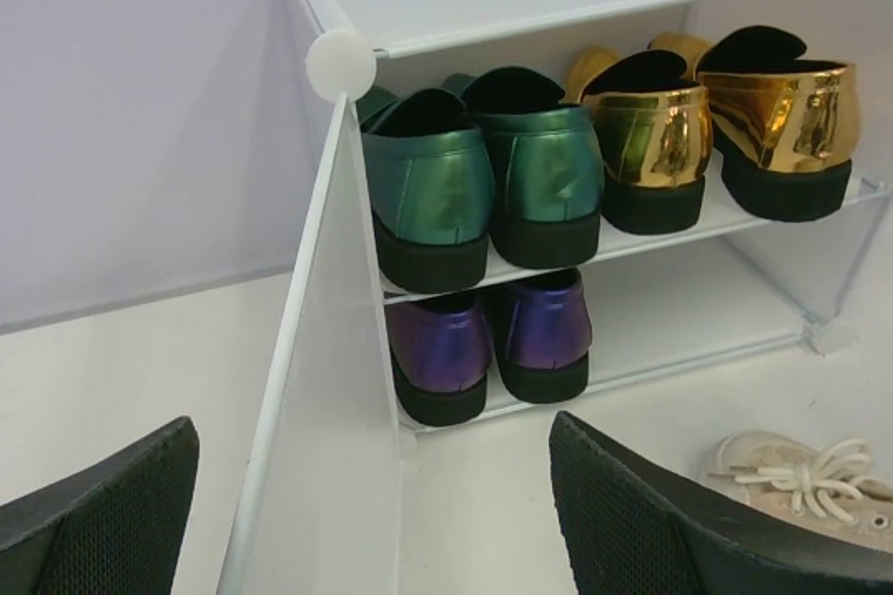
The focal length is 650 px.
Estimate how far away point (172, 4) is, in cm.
56.2
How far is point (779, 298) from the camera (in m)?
0.611
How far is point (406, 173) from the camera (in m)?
0.411
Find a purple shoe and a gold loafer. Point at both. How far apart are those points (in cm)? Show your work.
Purple shoe: at (537, 314), depth ≈ 50.7 cm
Gold loafer: at (785, 110), depth ≈ 43.6 cm
Difference across the image ≈ 20.3 cm
Depth difference = 50.7 - 43.6 = 7.1 cm
Total distance = sqrt(difference across the image^2 + depth difference^2) = sqrt(20.3^2 + 7.1^2) = 21.5 cm
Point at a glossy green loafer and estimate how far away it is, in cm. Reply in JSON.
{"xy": [429, 178], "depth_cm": 40.6}
